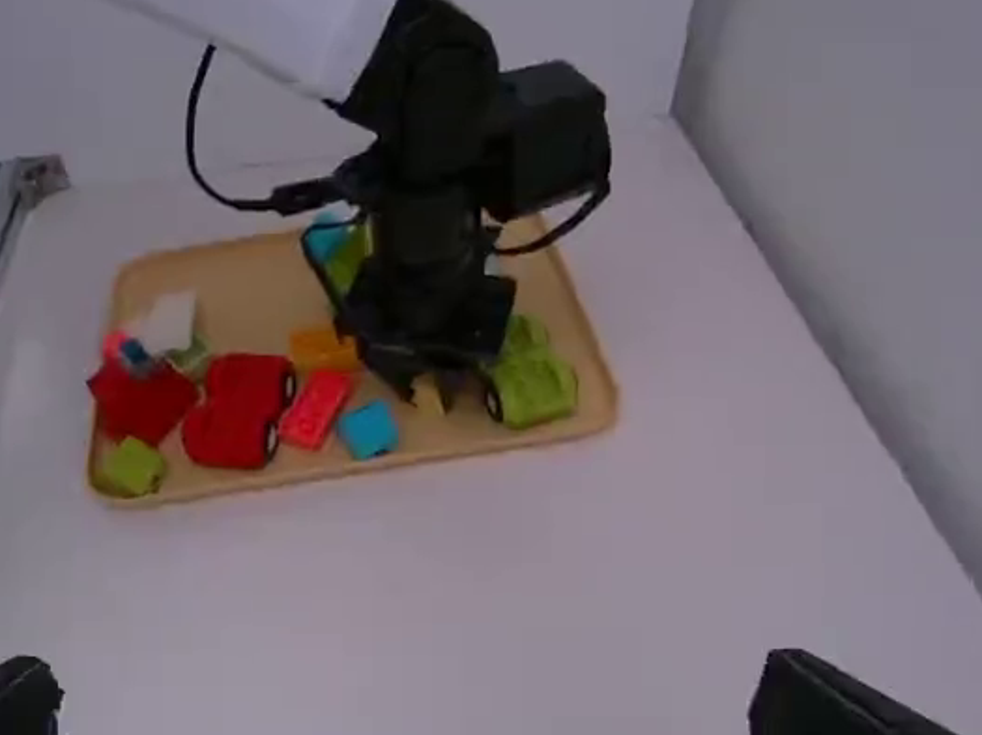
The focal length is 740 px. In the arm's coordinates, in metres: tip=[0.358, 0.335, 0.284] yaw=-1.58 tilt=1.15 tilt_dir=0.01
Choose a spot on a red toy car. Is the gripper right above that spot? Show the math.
Red toy car: pixel (240, 412)
Spot straight below the gripper: below the picture
Gap right in the picture ~ -0.131 m
Gap up in the picture ~ 0.301 m
Picture right, in the arm's axes = (cos(yaw), sin(yaw)) = (cos(-1.58), sin(-1.58)) = (-0.009, -1.000)
Picture up, in the arm's axes = (-sin(yaw), cos(yaw)) = (1.000, -0.009)
Move = gap right * picture right + gap up * picture up = -0.131 * (-0.009, -1.000) + 0.301 * (1.000, -0.009) = (0.302, 0.128) m
Target = tip + move = (0.358, 0.335) + (0.302, 0.128) = (0.660, 0.463) m
Distance to move = sqrt(0.302**2 + 0.128**2) = 0.328 m
Lined up (within 0.02 m)? 0.328 >= 0.02, so no
